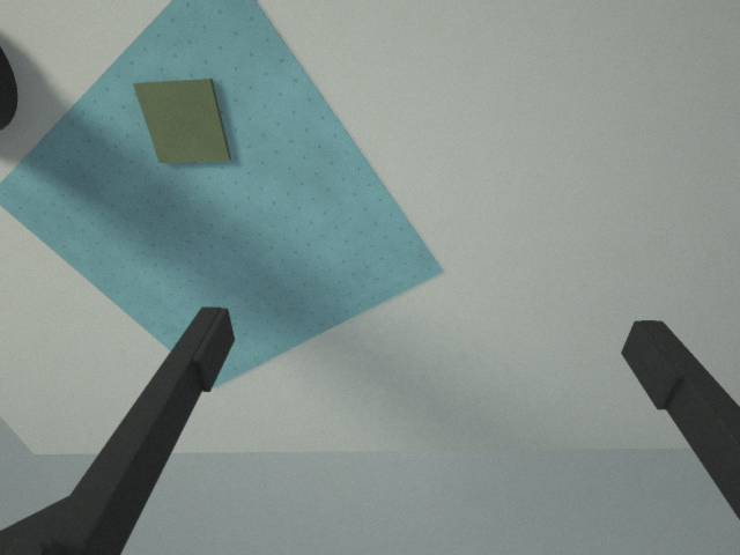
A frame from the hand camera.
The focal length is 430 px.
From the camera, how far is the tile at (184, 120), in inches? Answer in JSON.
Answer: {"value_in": 11.3}
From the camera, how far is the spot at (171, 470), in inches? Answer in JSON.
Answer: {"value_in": 85.6}
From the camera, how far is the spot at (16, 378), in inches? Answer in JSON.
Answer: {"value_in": 18.0}
